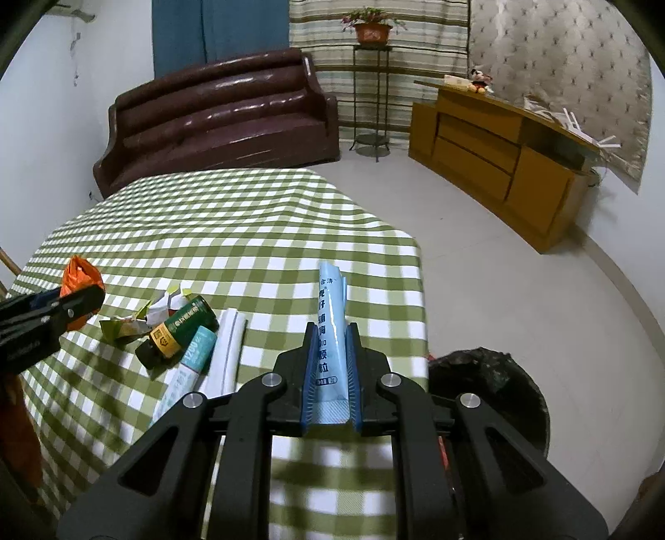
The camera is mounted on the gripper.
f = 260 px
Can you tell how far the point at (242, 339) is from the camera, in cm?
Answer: 17.0 centimeters.
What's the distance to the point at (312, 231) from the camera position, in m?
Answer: 0.257 meters.
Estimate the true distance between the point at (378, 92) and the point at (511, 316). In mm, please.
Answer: 1785 millimeters.
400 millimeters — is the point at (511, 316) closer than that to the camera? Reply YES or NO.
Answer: NO.
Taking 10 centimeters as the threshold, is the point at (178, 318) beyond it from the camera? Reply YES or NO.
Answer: YES.
